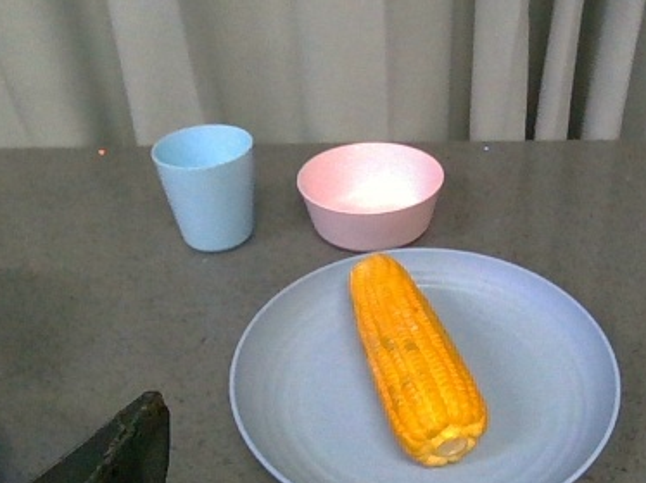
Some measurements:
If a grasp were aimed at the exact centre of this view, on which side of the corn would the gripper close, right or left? left
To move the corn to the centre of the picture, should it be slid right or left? left
